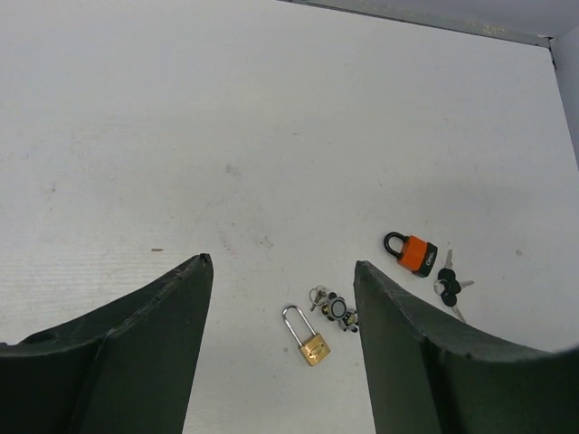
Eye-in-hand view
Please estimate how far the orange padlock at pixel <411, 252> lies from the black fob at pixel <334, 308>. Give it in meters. 0.132
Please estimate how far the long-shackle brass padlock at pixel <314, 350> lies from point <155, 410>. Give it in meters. 0.384
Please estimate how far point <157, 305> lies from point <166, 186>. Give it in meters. 0.380
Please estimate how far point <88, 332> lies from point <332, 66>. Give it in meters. 0.554
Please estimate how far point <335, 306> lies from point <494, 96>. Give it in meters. 0.468
